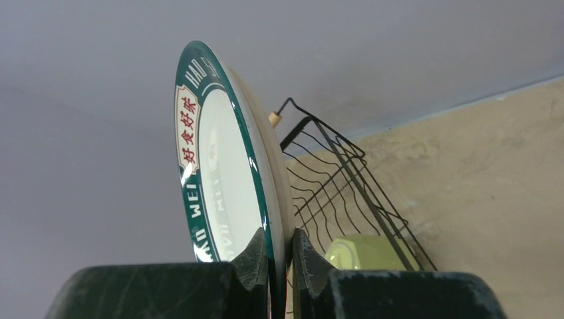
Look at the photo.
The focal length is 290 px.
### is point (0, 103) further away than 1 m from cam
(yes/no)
No.

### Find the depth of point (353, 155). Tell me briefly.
0.574 m, roughly.

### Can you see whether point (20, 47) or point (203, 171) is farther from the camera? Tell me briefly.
The farther one is point (20, 47).

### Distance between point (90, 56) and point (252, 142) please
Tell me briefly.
About 0.512 m.

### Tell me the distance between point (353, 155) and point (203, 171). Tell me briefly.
Somewhere around 0.386 m.

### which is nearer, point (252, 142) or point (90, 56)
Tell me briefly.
Closer: point (252, 142)

